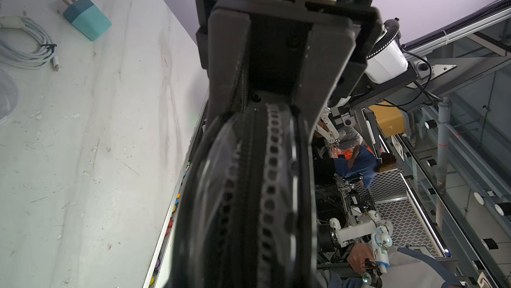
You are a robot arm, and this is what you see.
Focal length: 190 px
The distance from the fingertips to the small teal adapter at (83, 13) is 363 mm.
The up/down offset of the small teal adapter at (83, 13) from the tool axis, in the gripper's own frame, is 94 mm up.
